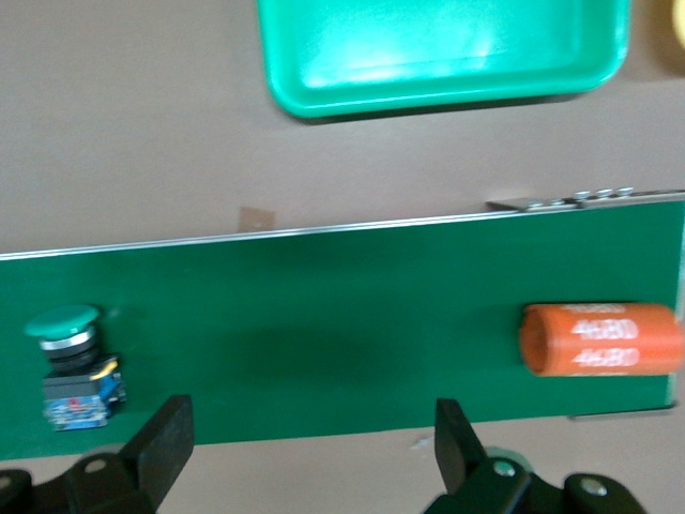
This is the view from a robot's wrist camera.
If the robot picked up the green button, would it need to carry it left or right to reach the orange cylinder?
[A] left [B] right
[B] right

After a forward step of 20 cm, would the gripper's fingertips sit beyond the orange cylinder?
[A] No [B] Yes
[B] Yes

